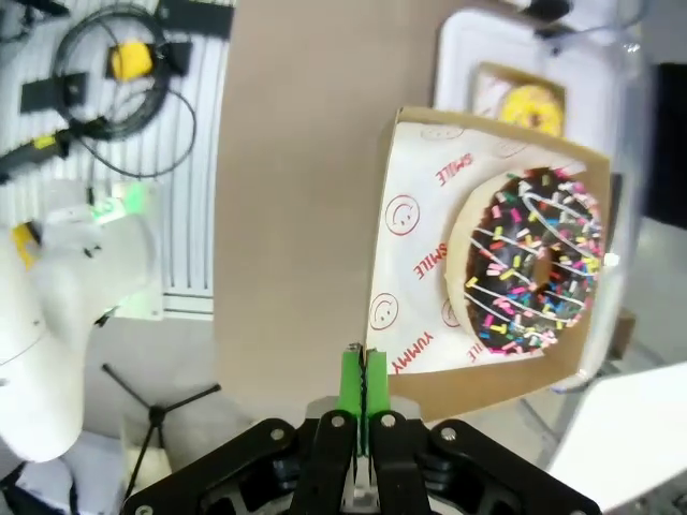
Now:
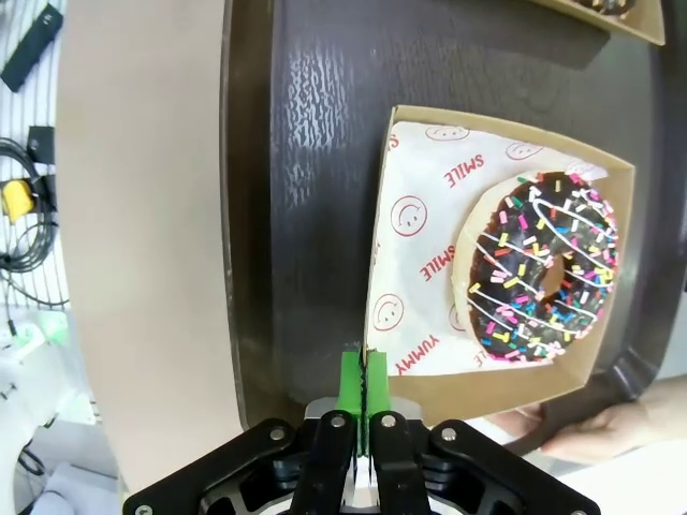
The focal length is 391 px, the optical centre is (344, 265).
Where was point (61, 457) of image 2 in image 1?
hidden
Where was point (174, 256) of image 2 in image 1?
[349, 100]
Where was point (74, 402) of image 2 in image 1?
[140, 294]
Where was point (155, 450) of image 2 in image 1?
[268, 316]
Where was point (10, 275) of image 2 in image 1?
[95, 144]
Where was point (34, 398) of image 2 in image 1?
[117, 266]
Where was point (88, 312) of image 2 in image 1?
[238, 148]
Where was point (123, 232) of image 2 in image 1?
[302, 72]
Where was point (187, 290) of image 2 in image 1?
[355, 131]
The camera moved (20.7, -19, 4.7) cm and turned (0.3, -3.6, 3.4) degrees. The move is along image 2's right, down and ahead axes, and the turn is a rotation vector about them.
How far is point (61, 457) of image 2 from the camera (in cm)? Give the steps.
Same point in image 1: hidden, so can't triangulate
Depth by eye ≈ 150.9 cm
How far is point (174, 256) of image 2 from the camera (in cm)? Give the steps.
Same point in image 1: (349, 100)
Lens distortion: too large to triangulate
Depth by eye ≈ 39.7 cm
